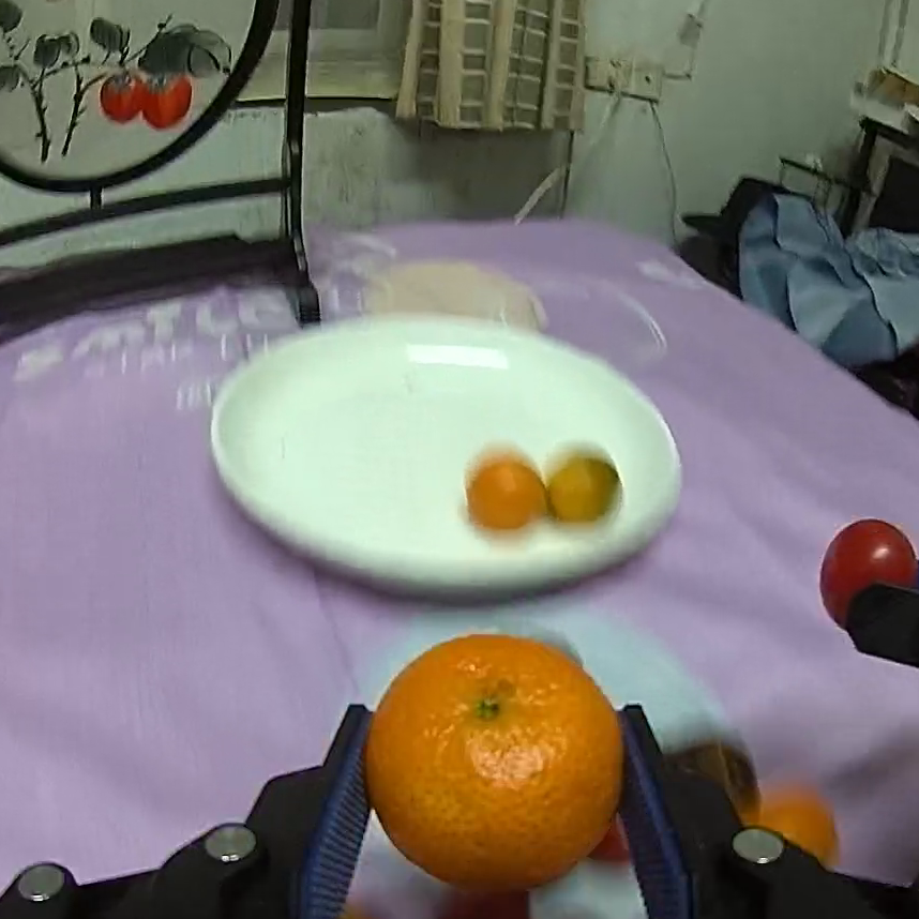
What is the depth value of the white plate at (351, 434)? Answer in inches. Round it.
~15 in
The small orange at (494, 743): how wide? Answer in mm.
~41 mm
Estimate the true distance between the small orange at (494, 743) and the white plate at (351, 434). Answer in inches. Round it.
~12 in
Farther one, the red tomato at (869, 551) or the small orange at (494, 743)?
the red tomato
